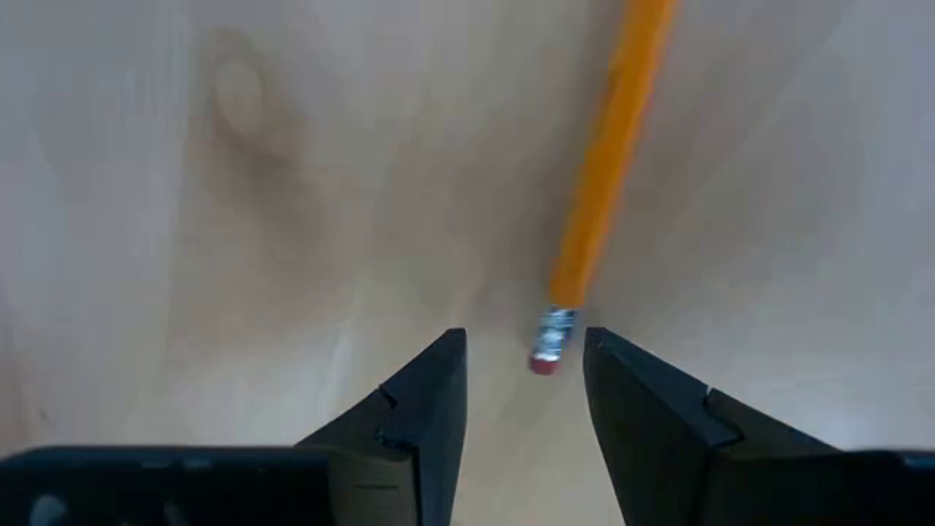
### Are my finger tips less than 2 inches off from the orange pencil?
yes

